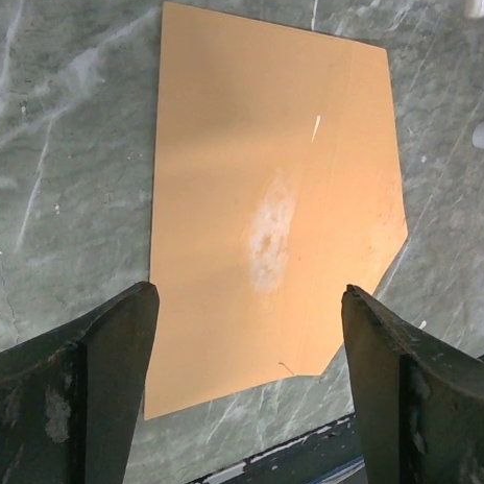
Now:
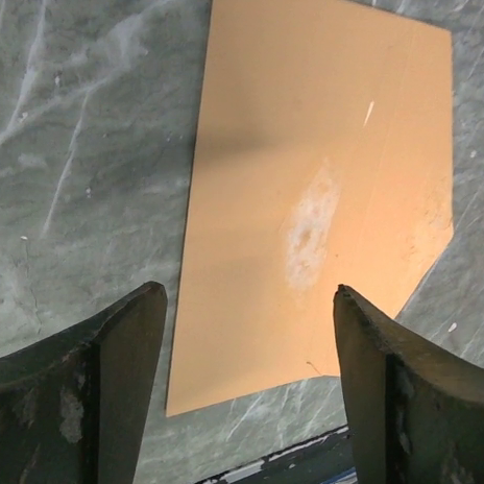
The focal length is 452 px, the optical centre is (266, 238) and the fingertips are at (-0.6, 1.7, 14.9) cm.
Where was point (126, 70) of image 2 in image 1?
[86, 97]
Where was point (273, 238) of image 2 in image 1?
[235, 244]
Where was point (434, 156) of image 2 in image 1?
[382, 163]
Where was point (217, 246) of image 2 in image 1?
[182, 254]
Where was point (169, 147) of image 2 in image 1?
[130, 165]
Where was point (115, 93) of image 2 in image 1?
[77, 118]
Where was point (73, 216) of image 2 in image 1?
[44, 231]
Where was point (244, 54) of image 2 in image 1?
[194, 79]
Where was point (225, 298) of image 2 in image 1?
[194, 303]
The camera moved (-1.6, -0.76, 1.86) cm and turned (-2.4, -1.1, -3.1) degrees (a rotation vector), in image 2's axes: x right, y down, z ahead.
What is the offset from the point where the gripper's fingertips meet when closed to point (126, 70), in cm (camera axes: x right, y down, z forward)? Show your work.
Match in image 1: (86, 97)
Lens distortion: small
Without the rotation = (86, 97) rotated by (2.4, 1.1, 3.1) degrees = (102, 68)
Shift in x = 102 - 126 = -24 px
Pixels from centre = 102 - 266 = -164 px
Depth = (focal length * move right - pixels from centre * move ahead) / shift = (452 * (-1.6) - (-164) * 1.86) / (-24) = (-723.2 - (-305.04)) / (-24) = -418.16 / (-24) = 17.4 cm
Right of the camera = (x - centre x) * depth / focal length = (126 - 266) * 17.4 / 452 = -5.4 cm
Down from the camera = (y - centre y) * depth / focal length = (70 - 238) * 17.4 / 452 = -6.5 cm
From the fingertips = (right, down, depth) - fingertips = (-5.4, -6.5, 17.4) - (-0.6, 1.7, 14.9) = (-4.8, -8.2, 2.5) cm
Would closing now pinch that exact spot? no
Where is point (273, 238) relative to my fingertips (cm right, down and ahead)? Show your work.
Match in image 1: (235, 244)
Lens distortion: small
Without the rotation = (235, 244) rotated by (2.4, 1.1, 3.1) degrees = (244, 224)
Shift in x = 244 - 273 = -29 px
Pixels from centre = 244 - 266 = -22 px
Depth = (focal length * move right - pixels from centre * move ahead) / shift = (452 * (-1.6) - (-22) * 1.86) / (-29) = (-723.2 - (-40.92)) / (-29) = -682.28 / (-29) = 23.5 cm
Right of the camera = (x - centre x) * depth / focal length = (273 - 266) * 23.5 / 452 = 0.4 cm
Down from the camera = (y - centre y) * depth / focal length = (238 - 238) * 23.5 / 452 = 0.0 cm
From the fingertips = (right, down, depth) - fingertips = (0.4, 0.0, 23.5) - (-0.6, 1.7, 14.9) = (1.0, -1.7, 8.6) cm
Would closing now pinch that exact spot? no
